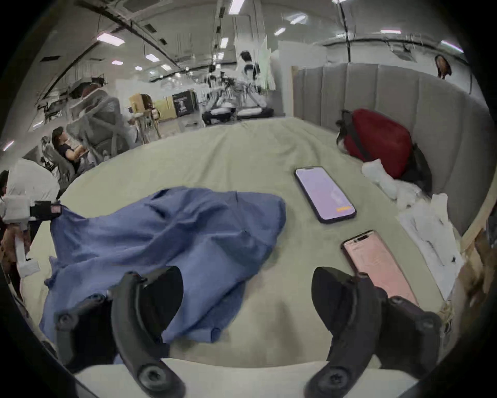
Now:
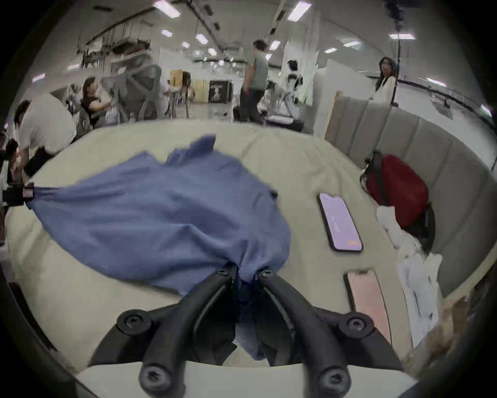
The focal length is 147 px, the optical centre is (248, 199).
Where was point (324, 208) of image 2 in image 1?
[303, 182]
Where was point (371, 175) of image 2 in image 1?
[346, 135]
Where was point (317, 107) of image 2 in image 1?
[281, 89]
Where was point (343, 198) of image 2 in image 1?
[322, 166]
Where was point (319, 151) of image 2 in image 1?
[290, 129]
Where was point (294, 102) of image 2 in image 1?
[257, 92]
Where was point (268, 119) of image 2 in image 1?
[238, 115]
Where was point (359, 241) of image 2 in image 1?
[350, 205]
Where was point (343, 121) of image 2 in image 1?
[306, 93]
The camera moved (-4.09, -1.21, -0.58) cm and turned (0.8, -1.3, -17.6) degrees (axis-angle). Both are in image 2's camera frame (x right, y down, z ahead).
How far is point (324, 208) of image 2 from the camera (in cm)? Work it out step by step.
Same point in image 1: (303, 182)
Lens distortion: too large to triangulate
Estimated depth: about 28.8 cm
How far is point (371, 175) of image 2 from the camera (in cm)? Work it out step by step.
Same point in image 1: (346, 135)
Lens distortion: too large to triangulate
Estimated depth: about 37.6 cm
